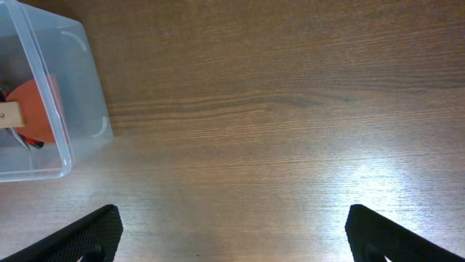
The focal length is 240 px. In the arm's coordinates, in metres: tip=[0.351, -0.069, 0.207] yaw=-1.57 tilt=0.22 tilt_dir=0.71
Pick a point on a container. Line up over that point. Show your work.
Container: pixel (46, 53)
Going straight down, the gripper lands at: (255, 114)
Gap right in the picture ~ -0.210 m
Gap up in the picture ~ 0.071 m
Picture right, in the arm's axes = (cos(yaw), sin(yaw)) = (cos(-1.57), sin(-1.57)) = (0.001, -1.000)
Picture up, in the arm's axes = (-sin(yaw), cos(yaw)) = (1.000, 0.001)
Move = gap right * picture right + gap up * picture up = -0.210 * (0.001, -1.000) + 0.071 * (1.000, 0.001) = (0.071, 0.210) m
Goal = tip + move = (0.351, -0.069) + (0.071, 0.210) = (0.422, 0.141) m
Length of the move = sqrt(0.071**2 + 0.210**2) = 0.222 m
Lined up before moving (within 0.02 m)? 0.222 >= 0.02, so no
